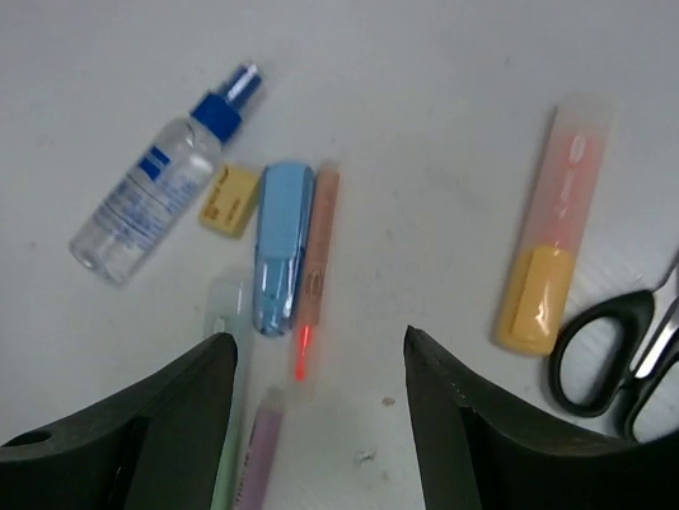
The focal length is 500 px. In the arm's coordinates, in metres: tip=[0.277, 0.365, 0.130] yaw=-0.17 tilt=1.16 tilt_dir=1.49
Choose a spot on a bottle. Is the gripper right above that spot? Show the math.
Bottle: at (160, 187)
Going straight down, the gripper lands at: (366, 369)
Offset right in the picture: about -0.092 m
Offset up in the picture: about 0.086 m
Picture right, in the arm's axes = (cos(yaw), sin(yaw)) = (cos(-0.17), sin(-0.17)) = (0.986, -0.169)
Picture up, in the arm's axes = (-sin(yaw), cos(yaw)) = (0.169, 0.986)
Move = offset right * picture right + offset up * picture up = -0.092 * (0.986, -0.169) + 0.086 * (0.169, 0.986) = (-0.076, 0.100) m
Goal = tip + move = (0.277, 0.365) + (-0.076, 0.100) = (0.201, 0.465) m
Distance to move = sqrt((-0.076)^2 + 0.100^2) = 0.126 m
Lined up (within 0.02 m)? 0.126 >= 0.02, so no
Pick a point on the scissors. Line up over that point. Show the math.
Scissors: at (646, 350)
Going straight down, the gripper lands at: (366, 369)
Offset right in the picture: about 0.117 m
Offset up in the picture: about 0.003 m
Picture right, in the arm's axes = (cos(yaw), sin(yaw)) = (cos(-0.17), sin(-0.17)) = (0.986, -0.169)
Picture up, in the arm's axes = (-sin(yaw), cos(yaw)) = (0.169, 0.986)
Move = offset right * picture right + offset up * picture up = 0.117 * (0.986, -0.169) + 0.003 * (0.169, 0.986) = (0.116, -0.017) m
Goal = tip + move = (0.277, 0.365) + (0.116, -0.017) = (0.393, 0.348) m
Distance to move = sqrt(0.116^2 + (-0.017)^2) = 0.117 m
Already lined up (within 0.02 m)? 0.117 >= 0.02, so no
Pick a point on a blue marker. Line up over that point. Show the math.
Blue marker: at (288, 181)
Going straight down, the gripper lands at: (366, 369)
Offset right in the picture: about -0.032 m
Offset up in the picture: about 0.089 m
Picture right, in the arm's axes = (cos(yaw), sin(yaw)) = (cos(-0.17), sin(-0.17)) = (0.986, -0.169)
Picture up, in the arm's axes = (-sin(yaw), cos(yaw)) = (0.169, 0.986)
Move = offset right * picture right + offset up * picture up = -0.032 * (0.986, -0.169) + 0.089 * (0.169, 0.986) = (-0.017, 0.093) m
Goal = tip + move = (0.277, 0.365) + (-0.017, 0.093) = (0.260, 0.458) m
Distance to move = sqrt((-0.017)^2 + 0.093^2) = 0.095 m
Already lined up (within 0.02 m)? 0.095 >= 0.02, so no
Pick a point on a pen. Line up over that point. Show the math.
Pen: at (327, 185)
Going straight down, the gripper lands at: (366, 369)
Offset right in the picture: about -0.014 m
Offset up in the picture: about 0.088 m
Picture right, in the arm's axes = (cos(yaw), sin(yaw)) = (cos(-0.17), sin(-0.17)) = (0.986, -0.169)
Picture up, in the arm's axes = (-sin(yaw), cos(yaw)) = (0.169, 0.986)
Move = offset right * picture right + offset up * picture up = -0.014 * (0.986, -0.169) + 0.088 * (0.169, 0.986) = (0.001, 0.089) m
Goal = tip + move = (0.277, 0.365) + (0.001, 0.089) = (0.278, 0.454) m
Distance to move = sqrt(0.001^2 + 0.089^2) = 0.089 m
Already lined up (within 0.02 m)? 0.089 >= 0.02, so no
